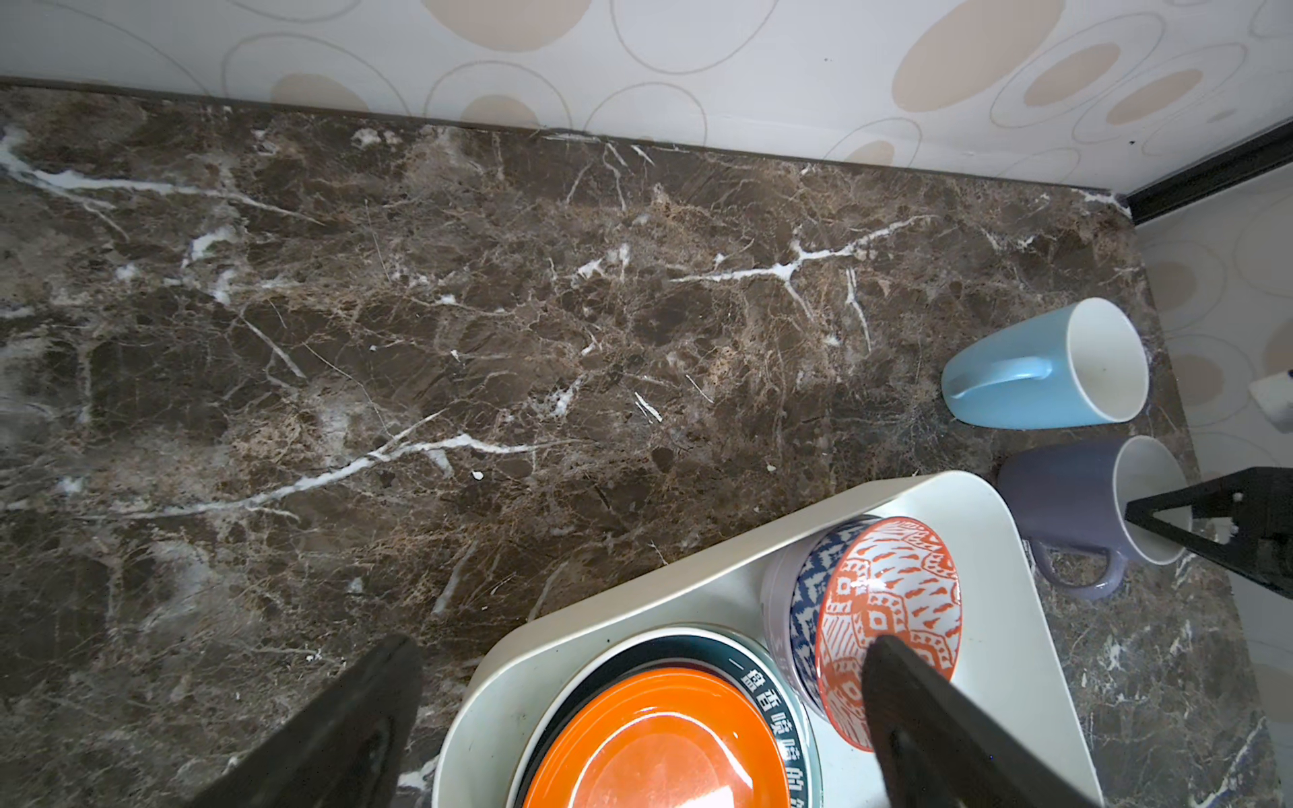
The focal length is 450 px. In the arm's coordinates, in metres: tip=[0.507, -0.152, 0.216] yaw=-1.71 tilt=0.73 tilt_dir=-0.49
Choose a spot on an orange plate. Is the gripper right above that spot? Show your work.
Orange plate: at (657, 741)
Going straight down, the gripper lands at: (542, 561)
Offset right in the image ~ 0.059 m
Offset up in the image ~ -0.086 m
Image right, in the arm's axes = (cos(yaw), sin(yaw)) = (cos(-1.71), sin(-1.71)) = (-0.139, -0.990)
Image up, in the arm's axes = (-sin(yaw), cos(yaw)) = (0.990, -0.139)
Move = offset right * image right + offset up * image up = 0.059 * (-0.139, -0.990) + (-0.086) * (0.990, -0.139) = (-0.093, -0.046) m
Target = tip + move = (0.507, -0.152) + (-0.093, -0.046) = (0.414, -0.198) m
Length of the move = sqrt((-0.093)**2 + (-0.046)**2) = 0.104 m
Lined up (within 0.02 m)? 0.104 >= 0.02, so no
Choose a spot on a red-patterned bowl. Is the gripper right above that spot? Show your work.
Red-patterned bowl: at (889, 594)
Going straight down, the gripper lands at: (542, 561)
Offset right in the image ~ 0.220 m
Offset up in the image ~ -0.025 m
Image right, in the arm's axes = (cos(yaw), sin(yaw)) = (cos(-1.71), sin(-1.71)) = (-0.139, -0.990)
Image up, in the arm's axes = (-sin(yaw), cos(yaw)) = (0.990, -0.139)
Move = offset right * image right + offset up * image up = 0.220 * (-0.139, -0.990) + (-0.025) * (0.990, -0.139) = (-0.055, -0.214) m
Target = tip + move = (0.507, -0.152) + (-0.055, -0.214) = (0.452, -0.366) m
Length of the move = sqrt((-0.055)**2 + (-0.214)**2) = 0.221 m
Lined up (within 0.02 m)? 0.221 >= 0.02, so no
